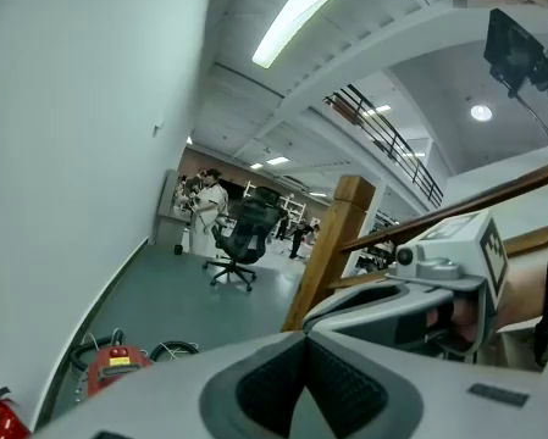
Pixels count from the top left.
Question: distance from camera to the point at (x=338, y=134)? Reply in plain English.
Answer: The point at (x=338, y=134) lies at roughly 2.92 meters from the camera.

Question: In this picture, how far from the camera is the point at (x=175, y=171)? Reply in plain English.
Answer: Looking through the camera, the point at (x=175, y=171) is about 2.45 meters away.

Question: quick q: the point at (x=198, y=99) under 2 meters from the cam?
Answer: No.

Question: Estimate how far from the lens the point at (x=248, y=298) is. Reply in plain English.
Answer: The distance from the camera to the point at (x=248, y=298) is 1.88 meters.

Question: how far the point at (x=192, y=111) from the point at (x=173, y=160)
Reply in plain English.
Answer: A string stretched from the point at (x=192, y=111) to the point at (x=173, y=160) would measure 0.77 meters.

